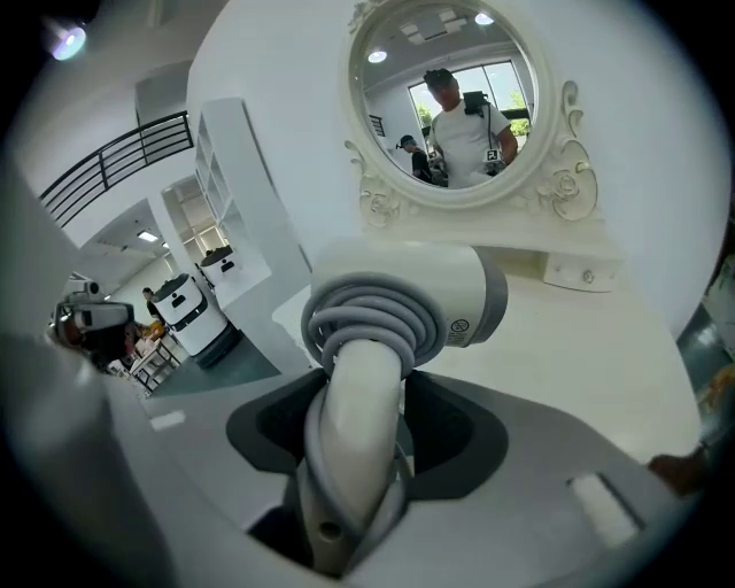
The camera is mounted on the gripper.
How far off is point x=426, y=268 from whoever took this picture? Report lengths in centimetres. Looks like 9.1 cm.
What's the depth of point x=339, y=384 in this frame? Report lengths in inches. Roughly 2.8 in.
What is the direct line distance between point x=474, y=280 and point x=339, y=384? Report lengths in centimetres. About 8.6 cm.
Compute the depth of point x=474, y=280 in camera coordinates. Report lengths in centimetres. Approximately 8.6 cm.
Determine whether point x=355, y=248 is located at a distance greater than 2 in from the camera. yes
